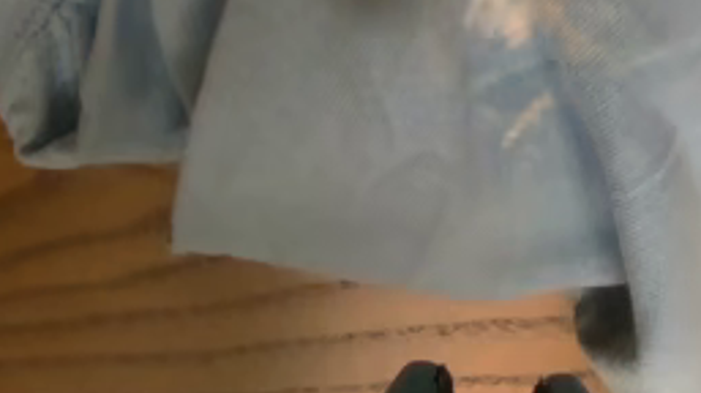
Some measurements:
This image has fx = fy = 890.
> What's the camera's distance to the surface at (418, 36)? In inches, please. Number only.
5.4
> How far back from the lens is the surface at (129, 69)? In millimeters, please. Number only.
168
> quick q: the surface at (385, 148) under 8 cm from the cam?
No
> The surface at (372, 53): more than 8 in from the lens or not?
No
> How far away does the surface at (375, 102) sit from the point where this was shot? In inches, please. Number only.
5.7
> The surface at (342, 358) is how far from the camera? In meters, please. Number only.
0.215
